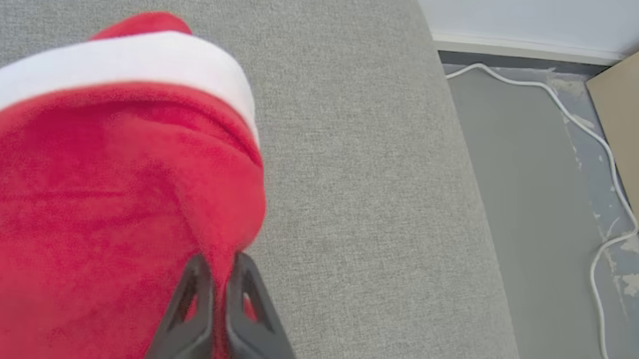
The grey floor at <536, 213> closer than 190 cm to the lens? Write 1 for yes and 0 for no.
1
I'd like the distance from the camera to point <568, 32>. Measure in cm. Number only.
84.5
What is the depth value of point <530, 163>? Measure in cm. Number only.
85.2
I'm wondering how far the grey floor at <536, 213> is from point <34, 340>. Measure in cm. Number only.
82.5
